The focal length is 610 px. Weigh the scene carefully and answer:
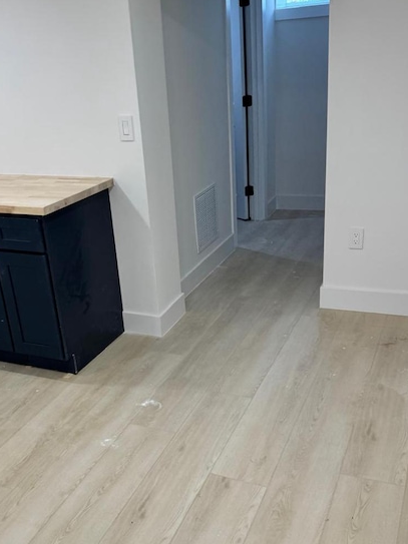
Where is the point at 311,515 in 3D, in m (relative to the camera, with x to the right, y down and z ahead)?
(0.36, 0.81, 2.00)

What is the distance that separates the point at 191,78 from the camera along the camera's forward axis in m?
3.73

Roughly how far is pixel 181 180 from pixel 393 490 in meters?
2.21

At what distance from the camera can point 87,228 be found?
9.75 ft

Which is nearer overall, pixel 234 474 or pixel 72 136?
pixel 234 474

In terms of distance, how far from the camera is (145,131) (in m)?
3.04

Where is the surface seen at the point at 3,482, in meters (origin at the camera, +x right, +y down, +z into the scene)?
(-0.76, 0.80, 2.21)

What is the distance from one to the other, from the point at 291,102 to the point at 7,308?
3.45 metres

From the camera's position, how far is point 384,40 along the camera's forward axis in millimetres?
3031

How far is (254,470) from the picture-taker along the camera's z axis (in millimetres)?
2229

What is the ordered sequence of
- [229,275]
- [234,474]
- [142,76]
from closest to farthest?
1. [234,474]
2. [142,76]
3. [229,275]

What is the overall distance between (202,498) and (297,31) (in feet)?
13.9

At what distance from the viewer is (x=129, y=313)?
3.37m

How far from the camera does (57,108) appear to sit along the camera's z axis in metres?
3.10

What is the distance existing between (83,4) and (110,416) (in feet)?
6.28

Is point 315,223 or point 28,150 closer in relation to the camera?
point 28,150

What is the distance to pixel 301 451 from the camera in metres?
2.32

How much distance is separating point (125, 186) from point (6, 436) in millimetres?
1367

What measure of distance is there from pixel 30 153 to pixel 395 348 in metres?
2.14

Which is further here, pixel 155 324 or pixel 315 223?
pixel 315 223

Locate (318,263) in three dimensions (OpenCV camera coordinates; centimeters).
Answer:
(78, -5, 422)

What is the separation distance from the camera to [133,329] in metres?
3.39

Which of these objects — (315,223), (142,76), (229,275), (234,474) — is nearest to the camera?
(234,474)
